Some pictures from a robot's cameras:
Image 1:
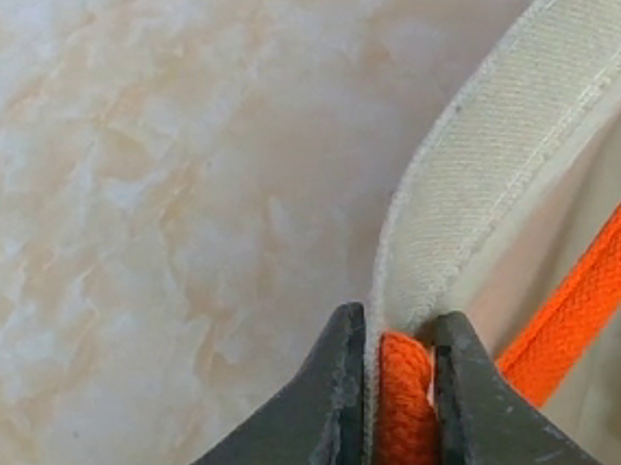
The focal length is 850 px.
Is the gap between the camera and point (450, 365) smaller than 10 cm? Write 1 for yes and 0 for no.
0
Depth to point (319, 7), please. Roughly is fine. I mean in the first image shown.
38 cm
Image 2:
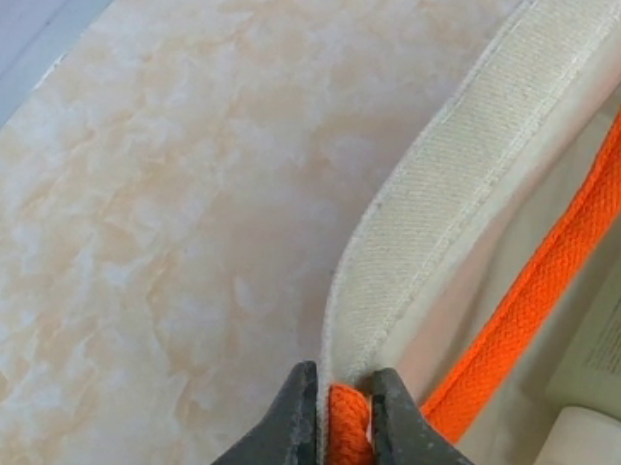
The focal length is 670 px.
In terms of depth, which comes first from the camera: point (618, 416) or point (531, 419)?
Point (618, 416)
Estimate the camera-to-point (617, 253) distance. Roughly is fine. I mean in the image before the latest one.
15 cm
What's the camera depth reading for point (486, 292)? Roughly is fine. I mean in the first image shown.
14 cm
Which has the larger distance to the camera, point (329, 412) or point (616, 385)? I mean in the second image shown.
Point (616, 385)
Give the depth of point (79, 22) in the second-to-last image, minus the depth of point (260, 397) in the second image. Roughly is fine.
6 cm
